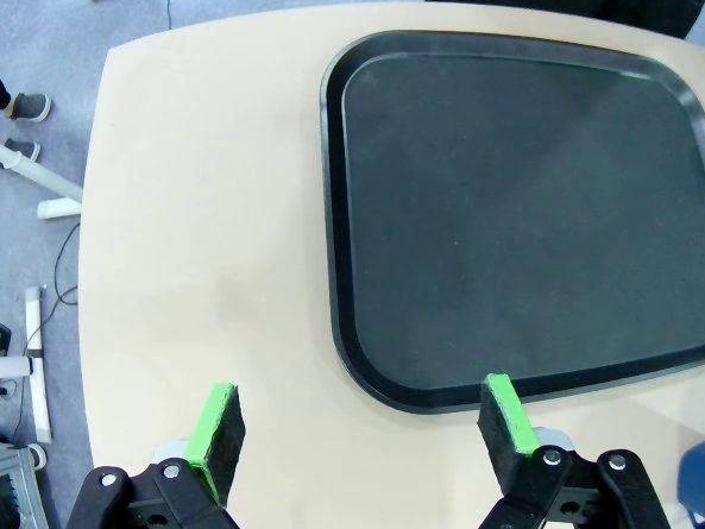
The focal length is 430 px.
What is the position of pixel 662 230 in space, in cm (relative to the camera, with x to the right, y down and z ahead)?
(24.2, -2.8, 27.5)

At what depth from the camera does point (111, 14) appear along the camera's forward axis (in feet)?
4.339

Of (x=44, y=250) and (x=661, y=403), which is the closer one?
(x=661, y=403)

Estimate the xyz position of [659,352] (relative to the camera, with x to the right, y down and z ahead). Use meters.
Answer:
(0.229, 0.065, 0.260)

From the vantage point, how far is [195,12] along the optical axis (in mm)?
1306

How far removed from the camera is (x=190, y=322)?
269mm

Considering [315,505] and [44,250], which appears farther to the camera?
[44,250]

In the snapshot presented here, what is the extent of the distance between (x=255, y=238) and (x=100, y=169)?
142 mm

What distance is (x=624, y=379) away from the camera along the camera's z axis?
246 mm

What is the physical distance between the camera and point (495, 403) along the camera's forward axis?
117 mm

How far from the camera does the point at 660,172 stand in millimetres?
282

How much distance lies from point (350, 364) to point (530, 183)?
6.83 inches

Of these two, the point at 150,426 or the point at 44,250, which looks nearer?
the point at 150,426

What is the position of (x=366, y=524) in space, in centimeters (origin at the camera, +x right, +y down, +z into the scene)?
(0.9, 17.1, 24.8)

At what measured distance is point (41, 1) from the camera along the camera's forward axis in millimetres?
1372

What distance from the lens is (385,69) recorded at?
0.963ft

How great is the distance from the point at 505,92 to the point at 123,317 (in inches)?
12.66

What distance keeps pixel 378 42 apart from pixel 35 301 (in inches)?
52.32

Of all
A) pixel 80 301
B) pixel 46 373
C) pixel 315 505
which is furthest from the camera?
pixel 46 373

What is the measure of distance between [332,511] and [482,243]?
203 millimetres

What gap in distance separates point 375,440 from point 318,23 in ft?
1.018

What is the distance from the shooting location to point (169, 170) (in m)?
0.287

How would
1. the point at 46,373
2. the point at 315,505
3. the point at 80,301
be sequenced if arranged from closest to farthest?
the point at 315,505 → the point at 80,301 → the point at 46,373
